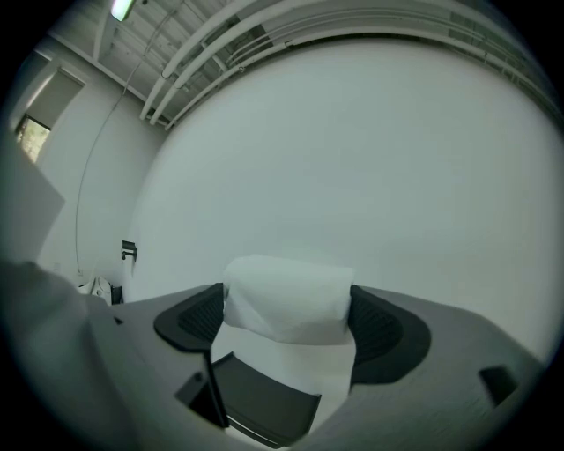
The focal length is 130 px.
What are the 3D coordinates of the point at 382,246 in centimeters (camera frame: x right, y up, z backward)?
(12.9, -3.1, -14.6)

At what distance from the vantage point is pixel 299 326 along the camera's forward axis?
7.6 centimetres

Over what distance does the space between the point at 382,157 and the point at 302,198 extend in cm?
14.9

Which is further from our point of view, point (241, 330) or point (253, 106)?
point (253, 106)

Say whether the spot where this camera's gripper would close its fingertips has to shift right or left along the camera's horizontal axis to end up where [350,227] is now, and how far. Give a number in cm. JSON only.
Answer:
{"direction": "right", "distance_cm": 9.9}

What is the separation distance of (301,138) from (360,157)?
126 millimetres

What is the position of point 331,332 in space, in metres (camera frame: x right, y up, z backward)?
(0.033, -0.074, -0.071)

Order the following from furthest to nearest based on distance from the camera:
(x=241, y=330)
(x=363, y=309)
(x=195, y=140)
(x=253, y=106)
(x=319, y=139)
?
(x=195, y=140)
(x=253, y=106)
(x=319, y=139)
(x=241, y=330)
(x=363, y=309)

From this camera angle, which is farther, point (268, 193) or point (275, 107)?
point (275, 107)

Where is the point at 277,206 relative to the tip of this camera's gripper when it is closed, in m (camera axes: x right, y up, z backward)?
(-0.002, 0.080, -0.120)

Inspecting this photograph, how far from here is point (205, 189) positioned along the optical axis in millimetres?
341

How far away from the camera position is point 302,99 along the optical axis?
11.56 inches

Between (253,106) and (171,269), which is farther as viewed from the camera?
(253,106)

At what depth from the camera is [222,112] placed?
1.709ft

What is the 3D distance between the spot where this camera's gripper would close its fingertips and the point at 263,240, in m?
0.12

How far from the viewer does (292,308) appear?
0.263 ft

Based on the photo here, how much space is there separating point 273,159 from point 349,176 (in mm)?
154

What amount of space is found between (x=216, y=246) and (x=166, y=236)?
0.997 ft

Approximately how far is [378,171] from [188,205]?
486mm

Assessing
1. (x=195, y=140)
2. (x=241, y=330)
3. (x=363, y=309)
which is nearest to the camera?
(x=363, y=309)

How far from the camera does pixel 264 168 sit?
0.866 ft

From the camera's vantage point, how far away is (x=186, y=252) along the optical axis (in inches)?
12.09

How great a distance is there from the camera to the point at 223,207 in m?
0.28

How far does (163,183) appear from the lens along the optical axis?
0.60 metres

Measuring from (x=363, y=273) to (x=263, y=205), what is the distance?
0.19 meters

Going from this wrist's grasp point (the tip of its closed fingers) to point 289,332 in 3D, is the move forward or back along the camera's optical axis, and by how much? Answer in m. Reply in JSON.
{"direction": "back", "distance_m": 0.031}

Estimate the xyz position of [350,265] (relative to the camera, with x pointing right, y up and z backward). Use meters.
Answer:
(0.088, -0.057, -0.157)
